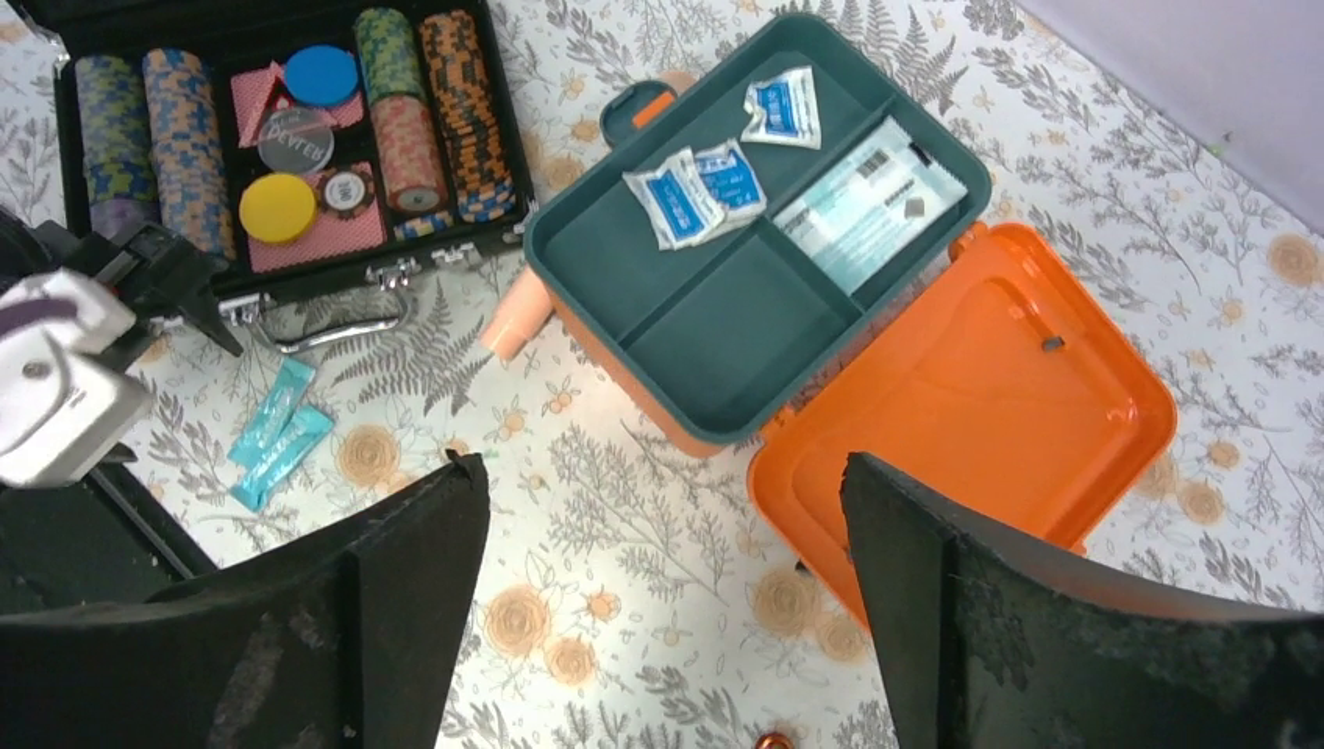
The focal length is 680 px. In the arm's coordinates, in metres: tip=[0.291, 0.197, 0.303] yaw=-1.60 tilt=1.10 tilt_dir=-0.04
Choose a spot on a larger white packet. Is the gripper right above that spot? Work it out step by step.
Larger white packet: pixel (865, 205)
Where the gripper would land: (662, 511)
Offset right in the picture: about 0.112 m
Offset up in the picture: about 0.162 m
Picture right, in the arm's axes = (cos(yaw), sin(yaw)) = (cos(-1.60), sin(-1.60)) = (-0.029, -1.000)
Picture up, in the arm's axes = (-sin(yaw), cos(yaw)) = (1.000, -0.029)
Move = offset right * picture right + offset up * picture up = 0.112 * (-0.029, -1.000) + 0.162 * (1.000, -0.029) = (0.159, -0.117) m
Goal = tip + move = (0.291, 0.197) + (0.159, -0.117) = (0.450, 0.080) m
Length of the move = sqrt(0.159^2 + (-0.117)^2) = 0.197 m
Lined up (within 0.02 m)? 0.197 >= 0.02, so no
